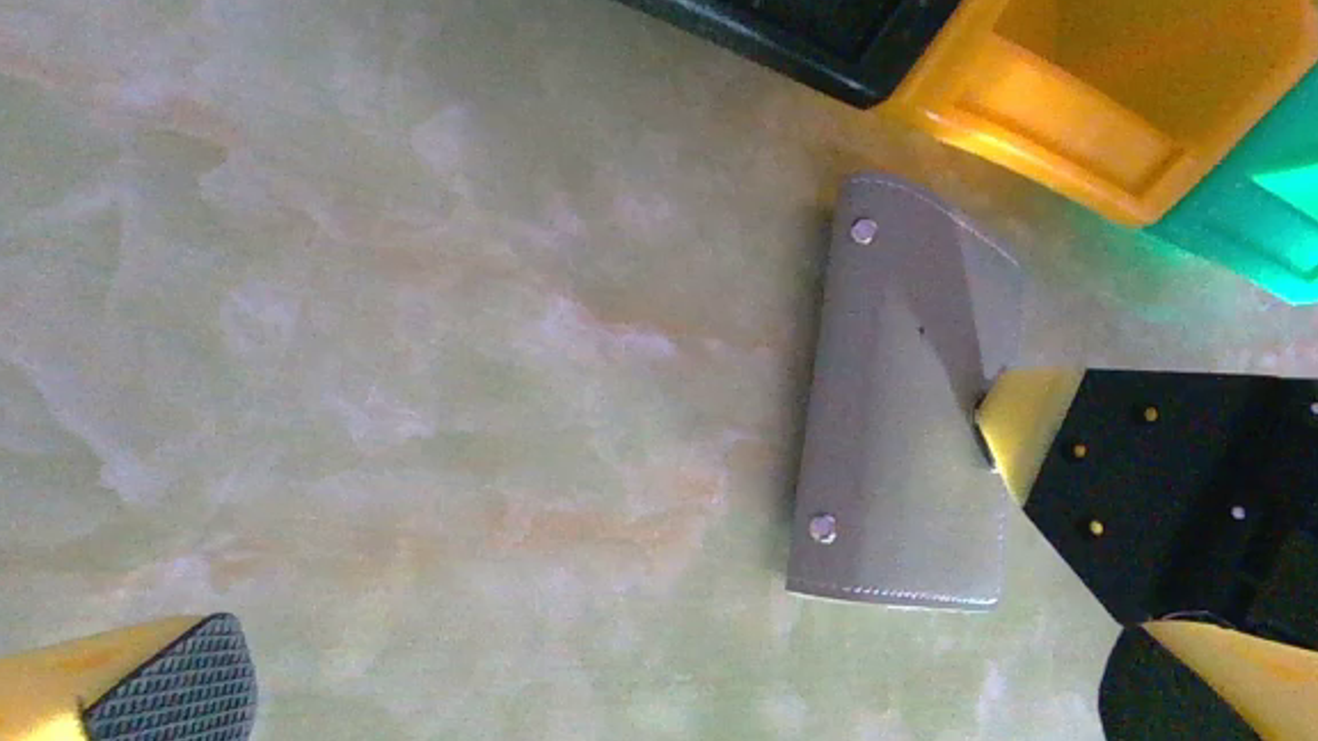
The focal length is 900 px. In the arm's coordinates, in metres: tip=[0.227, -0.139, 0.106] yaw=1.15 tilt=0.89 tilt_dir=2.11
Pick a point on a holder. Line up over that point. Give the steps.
Holder: at (898, 399)
Where the gripper would land: (394, 554)
Gap right in the picture: about 0.119 m
Gap up in the picture: about 0.037 m
Picture right, in the arm's axes = (cos(yaw), sin(yaw)) = (cos(1.15), sin(1.15)) = (0.408, 0.913)
Picture up, in the arm's axes = (-sin(yaw), cos(yaw)) = (-0.913, 0.408)
Move = gap right * picture right + gap up * picture up = 0.119 * (0.408, 0.913) + 0.037 * (-0.913, 0.408) = (0.015, 0.124) m
Goal = tip + move = (0.227, -0.139) + (0.015, 0.124) = (0.242, -0.015) m
Distance to move = sqrt(0.015^2 + 0.124^2) = 0.125 m
Already lined up (within 0.02 m)? 0.125 >= 0.02, so no
